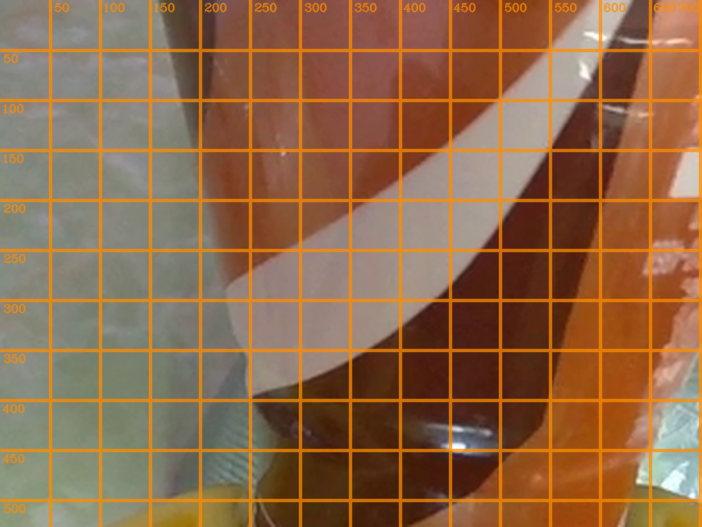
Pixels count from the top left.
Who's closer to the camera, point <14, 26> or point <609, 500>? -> point <609, 500>
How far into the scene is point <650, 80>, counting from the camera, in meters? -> about 0.055 metres
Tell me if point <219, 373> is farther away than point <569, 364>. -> yes
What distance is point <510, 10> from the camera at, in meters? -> about 0.053 metres
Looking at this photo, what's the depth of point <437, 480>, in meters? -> about 0.065 metres
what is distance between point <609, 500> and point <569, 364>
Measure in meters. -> about 0.015 metres
